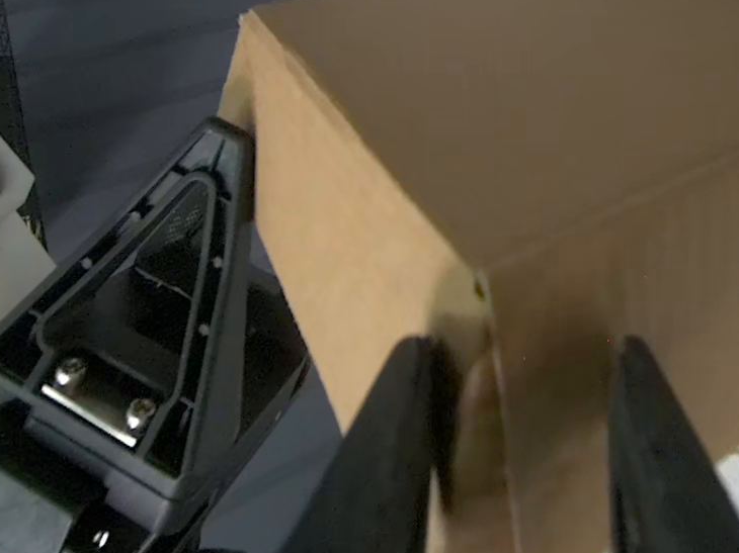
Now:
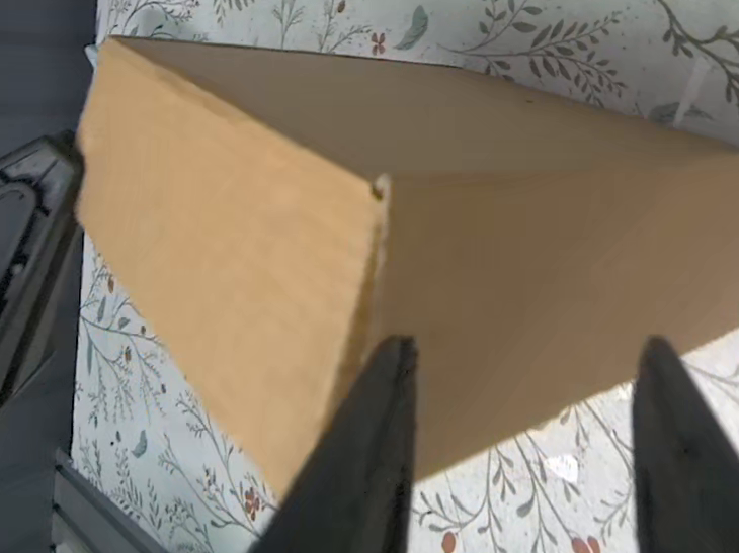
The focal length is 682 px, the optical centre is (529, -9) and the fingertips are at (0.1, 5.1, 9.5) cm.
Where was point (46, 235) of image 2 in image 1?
[234, 221]
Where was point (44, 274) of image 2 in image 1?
[241, 260]
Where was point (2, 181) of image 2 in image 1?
[181, 175]
